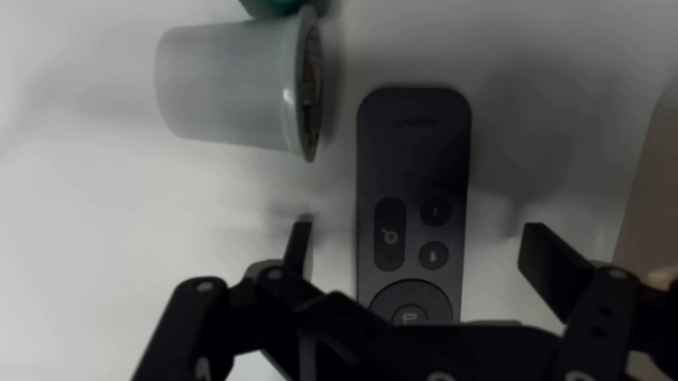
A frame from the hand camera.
Q: Can you measure pixel <663, 264> to the dark grey remote control at <412, 153>, in cm? A rough figure will do.
A: The vector from pixel <663, 264> to the dark grey remote control at <412, 153> has a length of 11 cm.
Q: Tell me how far it is between the small translucent cup at <227, 88> and pixel <485, 173>. Use cm. A rough figure will do.
A: In the real scene, the small translucent cup at <227, 88> and pixel <485, 173> are separated by 11 cm, point to point.
Q: Could you tell me how far apart pixel <165, 275> and pixel <522, 167> really are, in cm? A rough figure will do.
A: In the real scene, pixel <165, 275> and pixel <522, 167> are separated by 16 cm, point to point.
Q: Give me the range from the camera to the dark grey remote control at <412, 153>. Use cm. A rough figure will do.
A: Looking through the camera, the dark grey remote control at <412, 153> is about 16 cm away.
Q: Which object has the greater depth, the small translucent cup at <227, 88> or pixel <390, 168>?
A: Of the small translucent cup at <227, 88> and pixel <390, 168>, the more remote from the camera is pixel <390, 168>.
Q: What's the camera depth reading for pixel <85, 107>, in cm? A rough figure will do.
A: In this image, the depth of pixel <85, 107> is roughly 15 cm.
